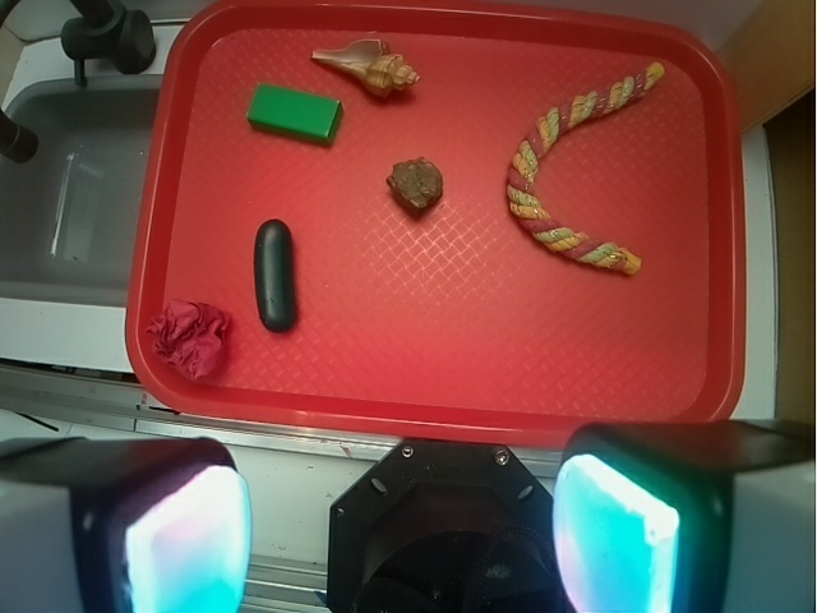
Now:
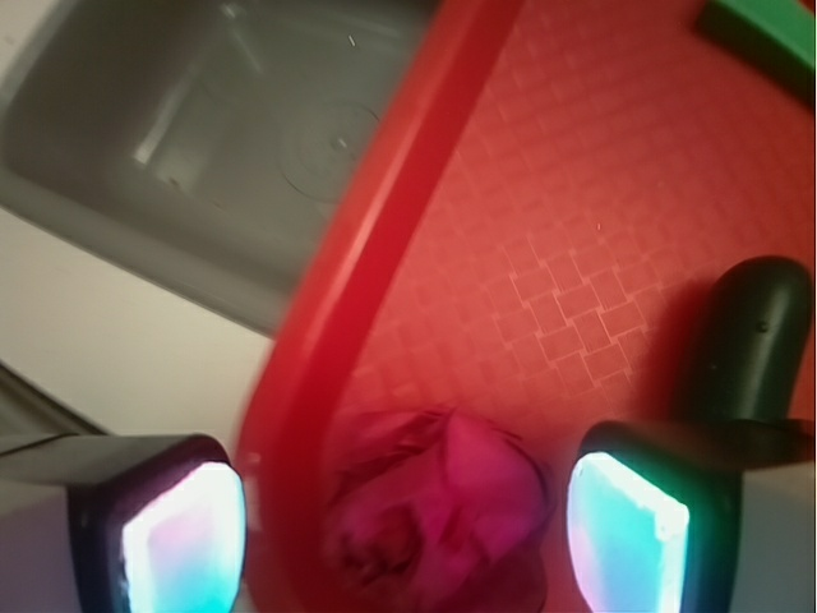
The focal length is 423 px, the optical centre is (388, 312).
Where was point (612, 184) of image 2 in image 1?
[233, 207]
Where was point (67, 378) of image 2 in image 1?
[55, 354]
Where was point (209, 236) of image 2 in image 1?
[95, 277]
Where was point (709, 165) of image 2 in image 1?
[267, 186]
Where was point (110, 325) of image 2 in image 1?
[66, 325]
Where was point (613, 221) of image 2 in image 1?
[236, 221]
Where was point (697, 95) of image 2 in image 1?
[259, 158]
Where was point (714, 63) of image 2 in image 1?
[264, 141]
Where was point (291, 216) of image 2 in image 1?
[124, 258]
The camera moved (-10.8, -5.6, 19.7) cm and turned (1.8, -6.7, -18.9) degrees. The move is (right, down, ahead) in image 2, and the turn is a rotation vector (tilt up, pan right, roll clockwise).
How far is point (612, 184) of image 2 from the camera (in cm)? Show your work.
In image 1: (233, 207)
Lens distortion: small
With the camera's turn undone = (233, 207) rotated by (-1.8, 6.7, 18.9) degrees = (325, 189)
Disparity in x = 325 - 612 = -287 px
Pixels from centre = 325 - 388 = -63 px
Depth = (focal length * move right - pixels from centre * move ahead) / disparity = (423 * (-10.8) - (-63) * 19.7) / (-287) = (-4568.4 - (-1241.1)) / (-287) = -3327.3 / (-287) = 11.6 cm
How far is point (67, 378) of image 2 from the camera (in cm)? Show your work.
In image 1: (55, 354)
Lens distortion: too large to triangulate
Depth by eye ≈ 12.7 cm
